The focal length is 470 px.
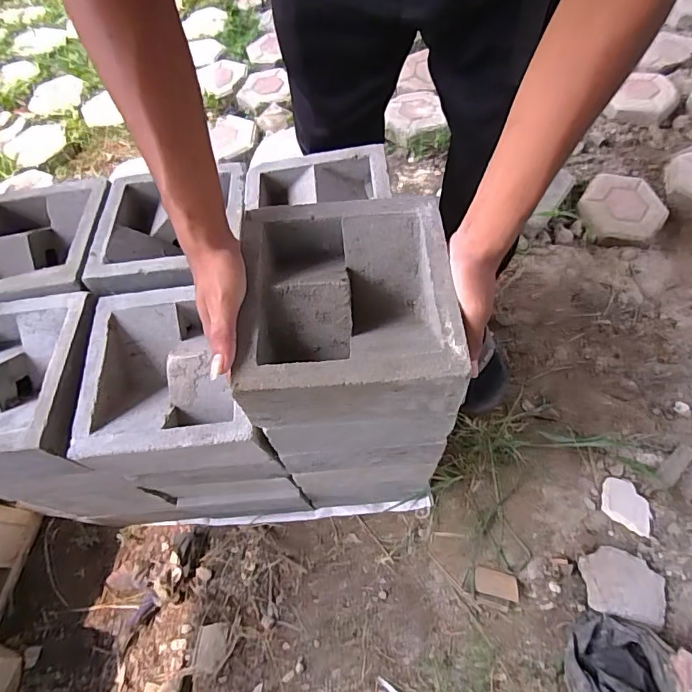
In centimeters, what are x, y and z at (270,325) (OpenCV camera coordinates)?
(-7.1, -2.0, 43.8)

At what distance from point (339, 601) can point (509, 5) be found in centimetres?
90.0

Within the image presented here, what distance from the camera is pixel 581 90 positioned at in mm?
346

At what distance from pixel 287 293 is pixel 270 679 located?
715 millimetres

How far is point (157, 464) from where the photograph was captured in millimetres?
545

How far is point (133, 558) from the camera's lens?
0.923 meters

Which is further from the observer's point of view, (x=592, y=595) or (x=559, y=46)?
(x=592, y=595)

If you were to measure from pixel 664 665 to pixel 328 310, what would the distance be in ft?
2.480

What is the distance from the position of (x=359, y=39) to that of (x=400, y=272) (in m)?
0.315

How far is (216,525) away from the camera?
3.073ft

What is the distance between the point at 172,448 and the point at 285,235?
0.255 m

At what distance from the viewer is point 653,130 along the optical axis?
129.5 centimetres

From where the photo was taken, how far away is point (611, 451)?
0.930 meters

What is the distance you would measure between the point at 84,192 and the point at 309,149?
336 millimetres

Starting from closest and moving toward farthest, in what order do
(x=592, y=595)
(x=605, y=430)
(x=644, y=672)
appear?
1. (x=644, y=672)
2. (x=592, y=595)
3. (x=605, y=430)

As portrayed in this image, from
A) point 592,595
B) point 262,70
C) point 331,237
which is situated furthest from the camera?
point 262,70

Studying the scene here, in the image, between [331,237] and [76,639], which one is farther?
[76,639]

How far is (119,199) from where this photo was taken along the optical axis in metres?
0.659

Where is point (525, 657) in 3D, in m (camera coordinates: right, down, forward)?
(0.286, 0.493, 0.775)

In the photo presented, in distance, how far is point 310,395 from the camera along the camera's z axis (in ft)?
1.311

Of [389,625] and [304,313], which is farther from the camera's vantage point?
[389,625]

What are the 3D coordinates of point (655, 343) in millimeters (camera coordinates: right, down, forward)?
(702, -8, 1059)

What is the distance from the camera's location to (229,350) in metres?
0.390
